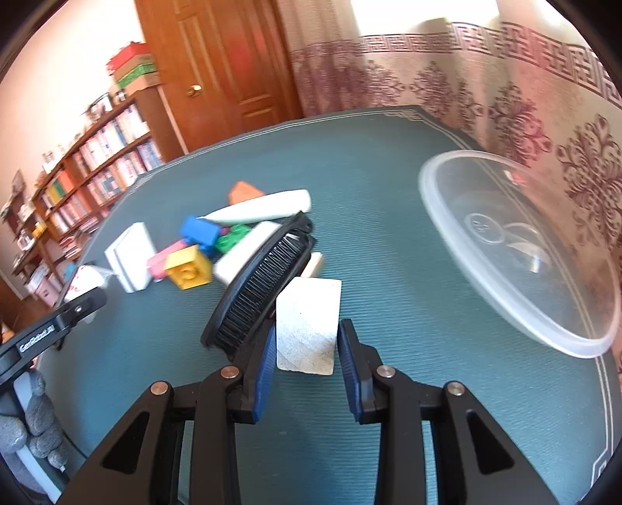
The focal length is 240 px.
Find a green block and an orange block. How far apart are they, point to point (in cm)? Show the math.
Green block: at (225, 242), depth ≈ 20.1 cm
Orange block: at (243, 192), depth ≈ 23.0 cm
Gap in the image plane ≈ 5.5 cm
Depth gap = 23.0 − 20.1 = 2.9 cm
Total distance = √(gap in the image plane² + depth gap²) = √(5.5² + 2.9²) = 6.2 cm
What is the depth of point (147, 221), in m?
0.329
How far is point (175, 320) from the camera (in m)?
0.186
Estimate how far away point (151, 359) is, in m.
0.164
